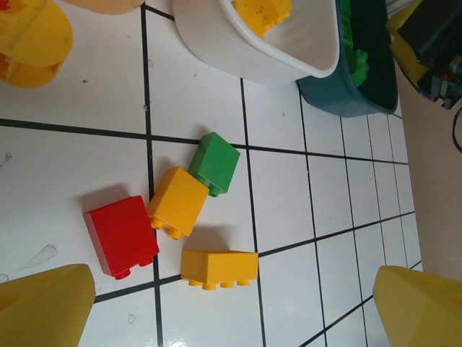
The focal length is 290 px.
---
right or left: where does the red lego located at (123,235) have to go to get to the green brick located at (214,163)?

Right.

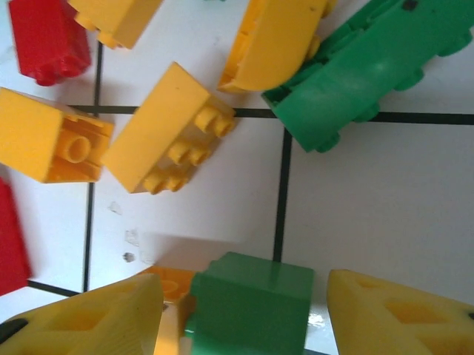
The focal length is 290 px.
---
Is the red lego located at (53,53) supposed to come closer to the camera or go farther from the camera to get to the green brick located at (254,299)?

Closer.

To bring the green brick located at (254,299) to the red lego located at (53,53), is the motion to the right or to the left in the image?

Left.

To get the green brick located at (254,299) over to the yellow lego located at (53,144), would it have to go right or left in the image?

Left.

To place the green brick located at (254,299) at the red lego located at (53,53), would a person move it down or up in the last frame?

Up.

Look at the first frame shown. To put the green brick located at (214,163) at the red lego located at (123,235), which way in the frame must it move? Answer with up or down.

Down.

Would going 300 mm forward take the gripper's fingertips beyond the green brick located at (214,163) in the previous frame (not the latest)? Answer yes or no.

Yes.

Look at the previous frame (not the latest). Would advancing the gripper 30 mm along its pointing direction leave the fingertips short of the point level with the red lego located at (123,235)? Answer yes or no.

Yes.

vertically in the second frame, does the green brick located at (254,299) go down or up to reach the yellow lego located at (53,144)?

Up.

